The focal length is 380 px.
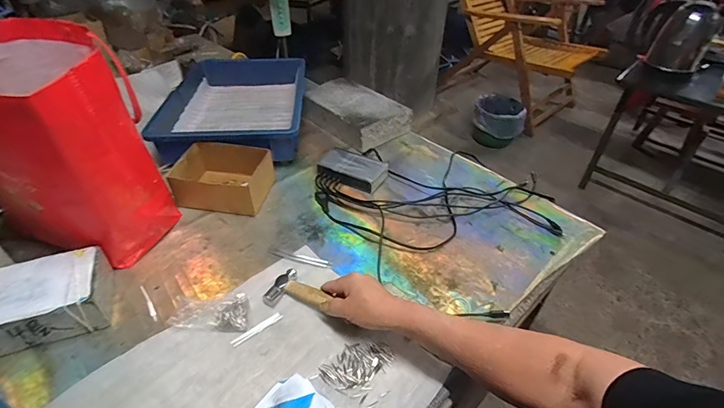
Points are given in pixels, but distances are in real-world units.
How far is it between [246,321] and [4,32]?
50.8cm

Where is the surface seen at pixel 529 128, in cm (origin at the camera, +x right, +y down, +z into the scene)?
(74.1, -33.3, 169.0)

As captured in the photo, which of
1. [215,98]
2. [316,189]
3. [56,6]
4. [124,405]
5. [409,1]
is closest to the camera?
[124,405]

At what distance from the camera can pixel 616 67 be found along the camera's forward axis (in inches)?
75.67

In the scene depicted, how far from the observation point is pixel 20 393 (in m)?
0.438

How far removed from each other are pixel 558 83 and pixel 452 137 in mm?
652

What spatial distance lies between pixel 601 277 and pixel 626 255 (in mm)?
148

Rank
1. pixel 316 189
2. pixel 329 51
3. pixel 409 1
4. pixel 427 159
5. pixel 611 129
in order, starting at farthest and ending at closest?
pixel 329 51
pixel 611 129
pixel 409 1
pixel 427 159
pixel 316 189

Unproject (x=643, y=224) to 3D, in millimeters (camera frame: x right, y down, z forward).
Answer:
(986, 70, 1339)

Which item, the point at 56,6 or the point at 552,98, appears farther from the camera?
the point at 552,98

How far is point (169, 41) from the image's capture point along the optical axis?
1.274m

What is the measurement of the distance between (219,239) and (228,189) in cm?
8.3

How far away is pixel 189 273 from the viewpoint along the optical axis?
1.870ft

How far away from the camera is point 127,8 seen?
1090 mm

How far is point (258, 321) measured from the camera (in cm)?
51.5

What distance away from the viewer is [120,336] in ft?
1.633

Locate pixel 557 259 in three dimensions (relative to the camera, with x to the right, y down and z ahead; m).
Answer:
(0.306, 0.087, 0.597)

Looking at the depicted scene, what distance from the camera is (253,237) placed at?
63.4 centimetres

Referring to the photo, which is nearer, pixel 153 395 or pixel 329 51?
pixel 153 395

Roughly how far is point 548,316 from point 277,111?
92.9 cm

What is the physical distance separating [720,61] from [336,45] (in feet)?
5.274

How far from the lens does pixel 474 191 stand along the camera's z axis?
70.6cm

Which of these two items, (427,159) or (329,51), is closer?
(427,159)
